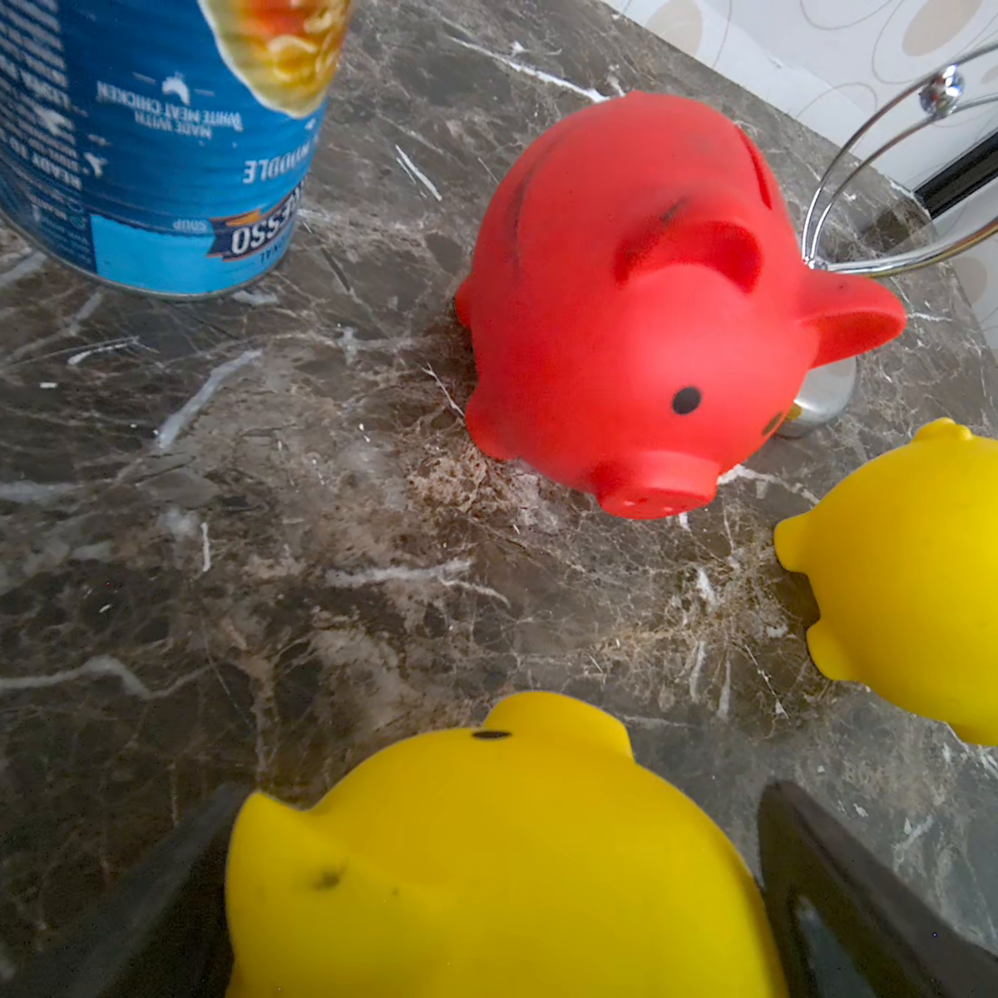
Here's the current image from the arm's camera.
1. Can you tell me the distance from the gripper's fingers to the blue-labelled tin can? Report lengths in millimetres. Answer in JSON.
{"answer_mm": 145}
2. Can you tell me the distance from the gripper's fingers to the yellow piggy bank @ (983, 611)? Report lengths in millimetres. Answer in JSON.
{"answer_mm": 204}
